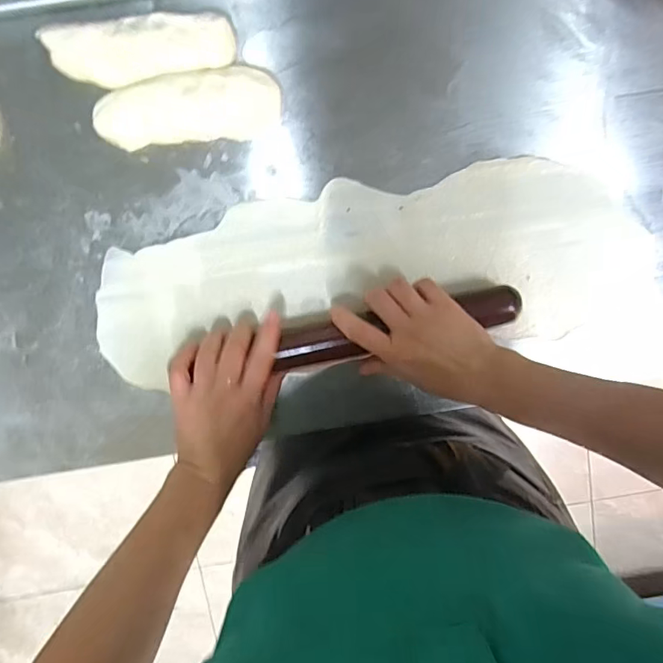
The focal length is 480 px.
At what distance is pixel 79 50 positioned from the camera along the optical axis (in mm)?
406

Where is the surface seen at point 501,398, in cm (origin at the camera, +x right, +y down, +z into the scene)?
(13.6, 5.3, 37.4)

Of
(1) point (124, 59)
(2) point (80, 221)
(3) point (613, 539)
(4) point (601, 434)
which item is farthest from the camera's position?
(3) point (613, 539)

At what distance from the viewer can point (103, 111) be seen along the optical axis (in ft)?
1.36

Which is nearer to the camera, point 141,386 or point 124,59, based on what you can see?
point 124,59

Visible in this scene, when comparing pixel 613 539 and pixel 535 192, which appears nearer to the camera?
pixel 535 192

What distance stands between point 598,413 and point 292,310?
27.4cm

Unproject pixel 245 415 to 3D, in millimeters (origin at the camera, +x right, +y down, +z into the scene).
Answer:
(-74, 73, 417)

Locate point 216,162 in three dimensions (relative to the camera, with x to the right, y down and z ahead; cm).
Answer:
(-10.5, -15.6, 44.1)

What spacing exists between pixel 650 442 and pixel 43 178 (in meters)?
0.54

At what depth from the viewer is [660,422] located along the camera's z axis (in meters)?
0.30

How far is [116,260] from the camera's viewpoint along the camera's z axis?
455mm

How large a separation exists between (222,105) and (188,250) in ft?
0.43

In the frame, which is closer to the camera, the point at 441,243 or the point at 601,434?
the point at 601,434

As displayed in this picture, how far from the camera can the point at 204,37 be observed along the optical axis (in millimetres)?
403

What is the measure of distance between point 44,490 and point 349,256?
1.39m

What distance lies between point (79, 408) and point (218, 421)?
0.16 metres

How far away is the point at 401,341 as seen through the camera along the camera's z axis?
0.40 meters

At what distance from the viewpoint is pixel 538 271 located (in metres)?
0.46

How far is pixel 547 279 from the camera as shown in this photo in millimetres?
461

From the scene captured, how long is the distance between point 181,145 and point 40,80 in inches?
5.05

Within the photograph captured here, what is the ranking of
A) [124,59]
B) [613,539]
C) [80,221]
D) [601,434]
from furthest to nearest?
[613,539]
[80,221]
[124,59]
[601,434]

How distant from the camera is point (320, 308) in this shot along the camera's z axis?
0.46 meters
